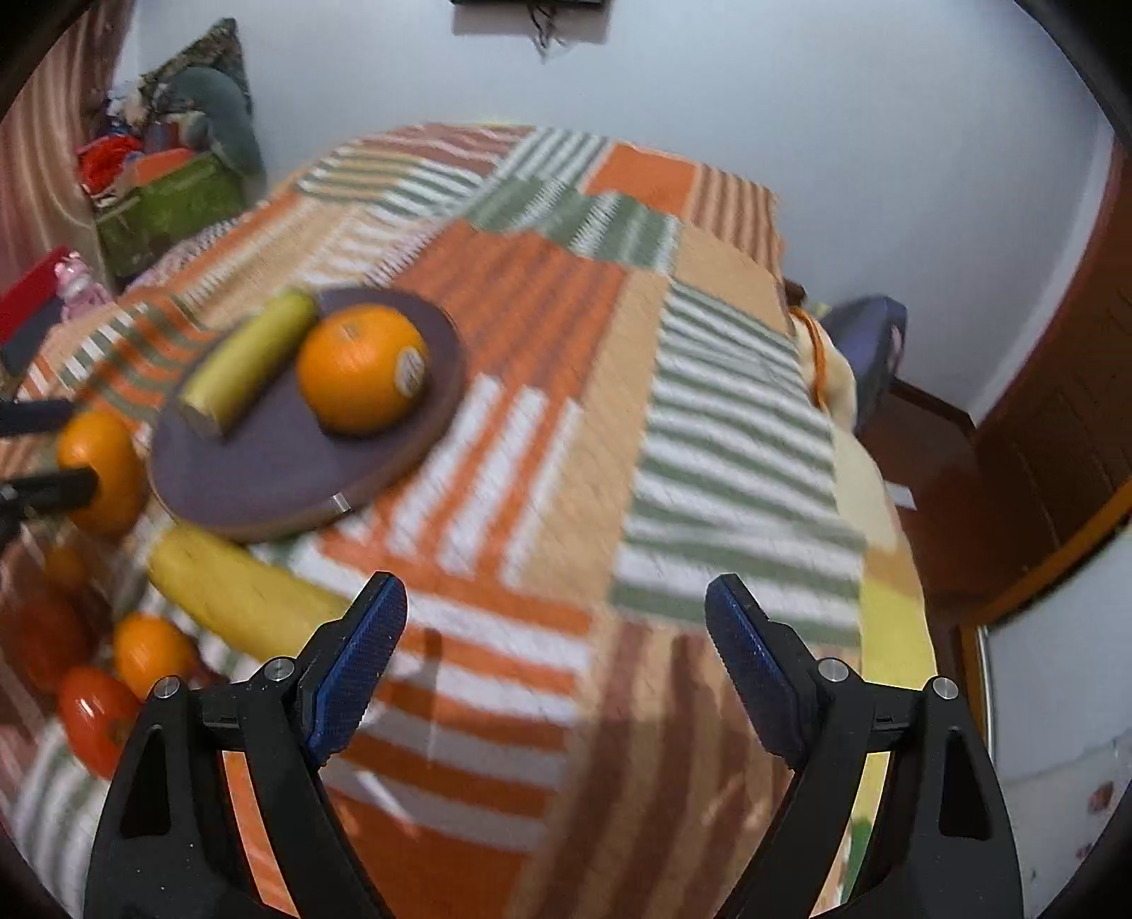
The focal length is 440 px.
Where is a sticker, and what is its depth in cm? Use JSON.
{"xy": [410, 365], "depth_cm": 18.4}
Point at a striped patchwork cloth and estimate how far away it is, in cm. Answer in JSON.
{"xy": [556, 751], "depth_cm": 12.4}
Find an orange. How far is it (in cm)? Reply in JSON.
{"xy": [363, 362], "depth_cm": 17.3}
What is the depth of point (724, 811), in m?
0.110
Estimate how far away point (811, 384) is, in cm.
34.0
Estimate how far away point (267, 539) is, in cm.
15.6
